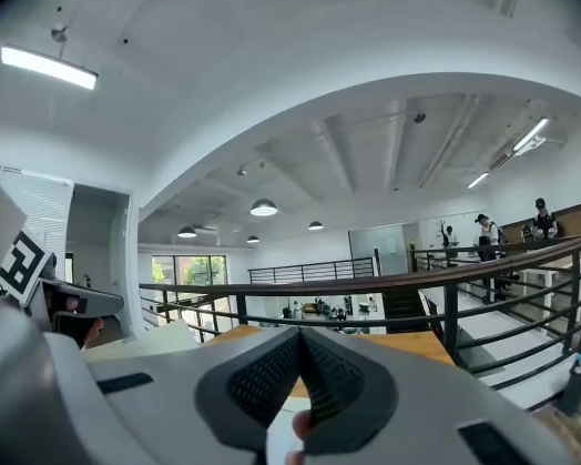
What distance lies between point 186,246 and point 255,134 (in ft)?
17.09

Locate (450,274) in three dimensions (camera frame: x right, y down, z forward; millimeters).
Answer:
(751, 188, 572)

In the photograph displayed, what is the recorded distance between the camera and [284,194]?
5.83m

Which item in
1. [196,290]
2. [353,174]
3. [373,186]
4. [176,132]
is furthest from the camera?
[373,186]

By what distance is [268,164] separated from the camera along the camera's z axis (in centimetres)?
404.3

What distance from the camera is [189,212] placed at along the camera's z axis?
5.42m

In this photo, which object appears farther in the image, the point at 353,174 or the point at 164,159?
the point at 353,174

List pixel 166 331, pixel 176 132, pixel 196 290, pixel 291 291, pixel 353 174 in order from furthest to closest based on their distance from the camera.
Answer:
pixel 353 174 > pixel 176 132 > pixel 196 290 > pixel 291 291 > pixel 166 331

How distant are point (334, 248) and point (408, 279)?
6.37 metres

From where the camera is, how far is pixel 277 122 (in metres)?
1.16

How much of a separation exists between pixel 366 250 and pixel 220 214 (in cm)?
604.9

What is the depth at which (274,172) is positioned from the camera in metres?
4.42

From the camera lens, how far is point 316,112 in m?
1.08

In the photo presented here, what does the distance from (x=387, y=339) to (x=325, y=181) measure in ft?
17.80

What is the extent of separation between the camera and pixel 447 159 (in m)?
3.56

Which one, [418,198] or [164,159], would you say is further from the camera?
[418,198]

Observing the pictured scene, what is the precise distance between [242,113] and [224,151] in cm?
36.3

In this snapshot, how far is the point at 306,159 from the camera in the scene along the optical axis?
4.20 meters

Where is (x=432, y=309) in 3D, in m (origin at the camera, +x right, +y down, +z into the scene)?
(4.048, 2.139, 3.507)

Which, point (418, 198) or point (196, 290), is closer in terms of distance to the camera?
point (196, 290)

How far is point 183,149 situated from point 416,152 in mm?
5231

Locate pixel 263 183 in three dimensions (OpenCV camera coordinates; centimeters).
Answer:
(-81.6, -146.0, 490.7)

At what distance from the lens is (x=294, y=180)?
496.0 centimetres
